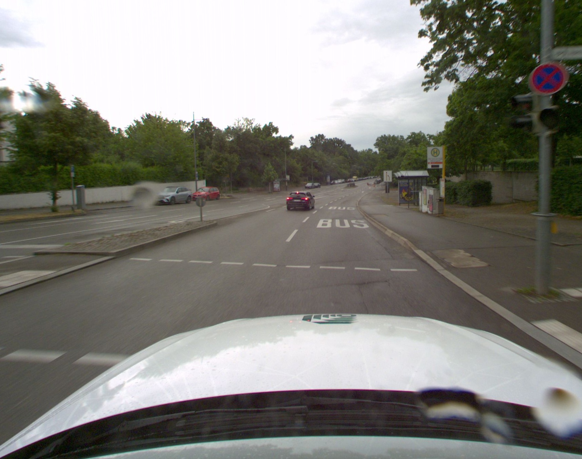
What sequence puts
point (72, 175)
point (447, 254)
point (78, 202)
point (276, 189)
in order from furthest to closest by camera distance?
point (276, 189) → point (72, 175) → point (78, 202) → point (447, 254)

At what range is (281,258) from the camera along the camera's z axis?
737cm

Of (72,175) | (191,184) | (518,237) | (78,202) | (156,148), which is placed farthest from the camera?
(191,184)

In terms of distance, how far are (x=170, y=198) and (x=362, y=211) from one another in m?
17.9

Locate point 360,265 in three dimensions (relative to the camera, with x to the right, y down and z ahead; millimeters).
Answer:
(1382, 687, 6505)

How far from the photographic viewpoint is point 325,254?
7746 mm

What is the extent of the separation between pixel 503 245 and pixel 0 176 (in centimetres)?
2951

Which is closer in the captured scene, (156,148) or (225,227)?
(225,227)

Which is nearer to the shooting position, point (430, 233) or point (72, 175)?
point (430, 233)

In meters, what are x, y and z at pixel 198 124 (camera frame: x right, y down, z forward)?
(-16.15, -18.45, 58.80)

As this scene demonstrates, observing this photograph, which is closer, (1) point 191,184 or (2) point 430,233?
(2) point 430,233

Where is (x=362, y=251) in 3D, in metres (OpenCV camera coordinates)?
(1.81, 0.52, 8.17)

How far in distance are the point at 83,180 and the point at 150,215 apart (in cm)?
1446

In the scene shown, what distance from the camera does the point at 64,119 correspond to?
19471 mm

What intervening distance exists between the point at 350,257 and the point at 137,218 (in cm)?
1397

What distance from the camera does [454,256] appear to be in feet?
22.2

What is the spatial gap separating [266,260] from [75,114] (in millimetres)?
20114

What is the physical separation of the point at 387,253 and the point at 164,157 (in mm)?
43279

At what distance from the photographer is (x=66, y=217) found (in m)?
20.0

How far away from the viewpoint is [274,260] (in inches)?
282

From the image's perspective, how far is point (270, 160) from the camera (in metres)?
77.4

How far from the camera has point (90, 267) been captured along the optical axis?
6.67 meters

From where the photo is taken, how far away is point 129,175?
35.6 m
